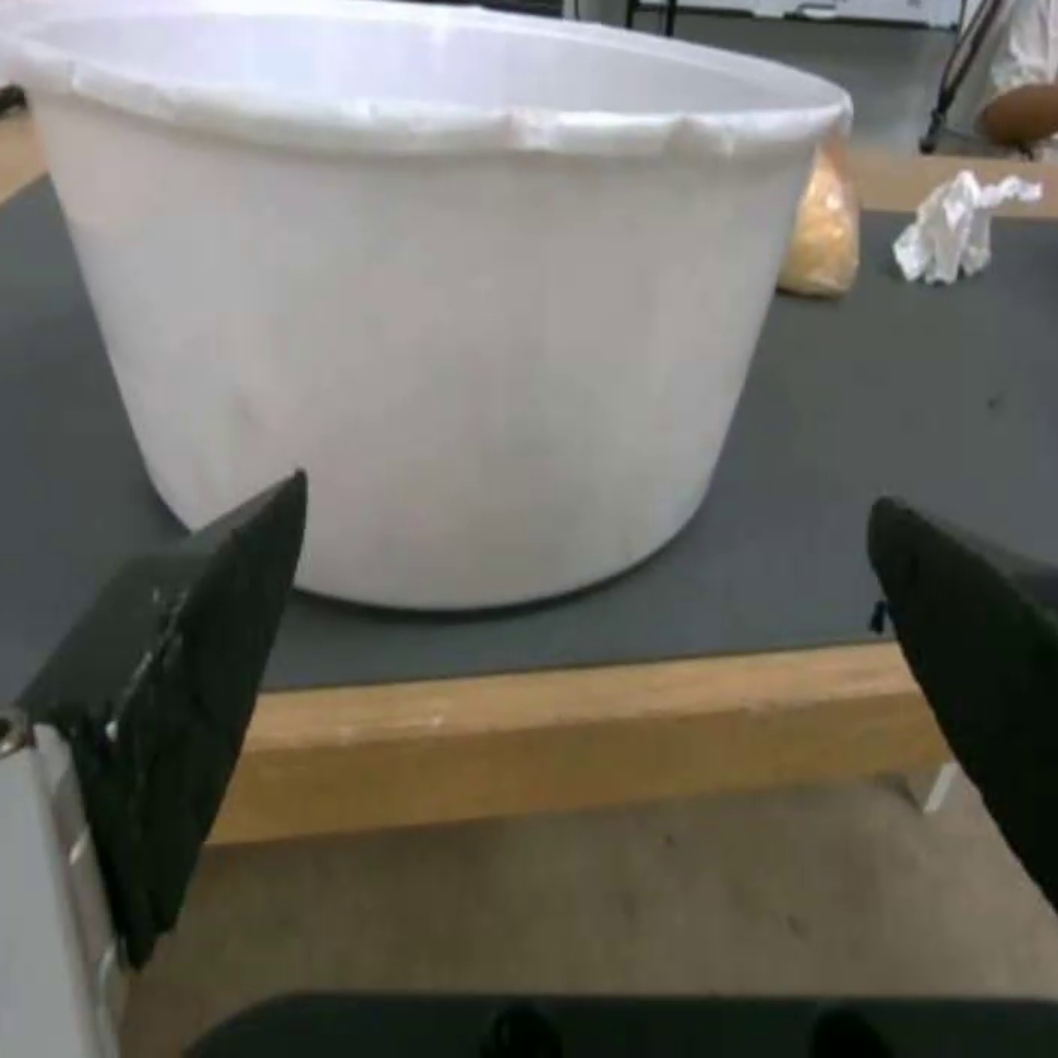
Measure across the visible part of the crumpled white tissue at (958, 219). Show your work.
Actual size ≈ 4.7 cm
Edges: (928, 196), (989, 244)
Apparent size = √((989 − 928)² + (244 − 196)²) = 78 px
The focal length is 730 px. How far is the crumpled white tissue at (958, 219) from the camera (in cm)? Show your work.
Depth = focal length × actual size ÷ apparent size = 730 × 4.7 ÷ 78 = 44.0 cm
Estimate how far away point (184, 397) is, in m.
0.178
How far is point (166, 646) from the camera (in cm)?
8.5
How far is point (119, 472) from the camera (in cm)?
22.7
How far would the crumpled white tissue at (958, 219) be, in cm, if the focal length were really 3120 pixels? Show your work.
Depth = focal length × actual size ÷ apparent size = 3120 × 4.7 ÷ 78 = 188.0 cm
